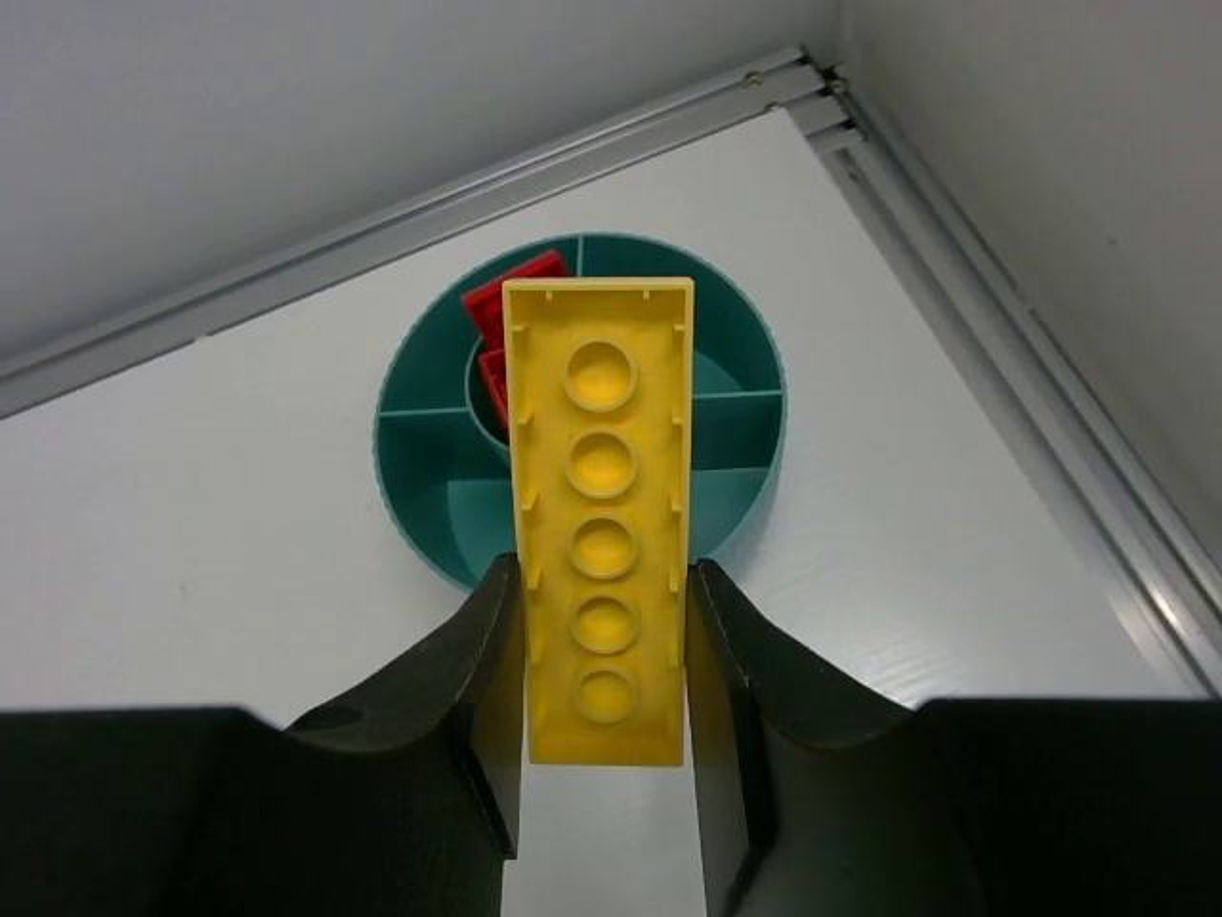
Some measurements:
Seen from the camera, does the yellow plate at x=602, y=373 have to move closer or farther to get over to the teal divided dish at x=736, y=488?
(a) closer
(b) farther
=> (b) farther
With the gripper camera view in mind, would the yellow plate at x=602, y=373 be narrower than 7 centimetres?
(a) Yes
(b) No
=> (a) Yes
